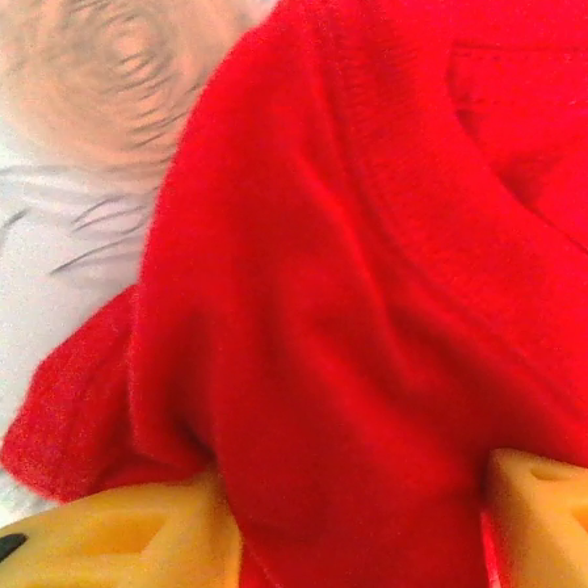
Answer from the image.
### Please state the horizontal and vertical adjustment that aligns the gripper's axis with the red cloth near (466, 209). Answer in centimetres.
1.5 right / 4.7 up

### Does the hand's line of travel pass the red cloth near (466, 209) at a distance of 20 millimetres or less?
No

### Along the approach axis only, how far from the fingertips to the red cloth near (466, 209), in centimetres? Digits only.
0.8

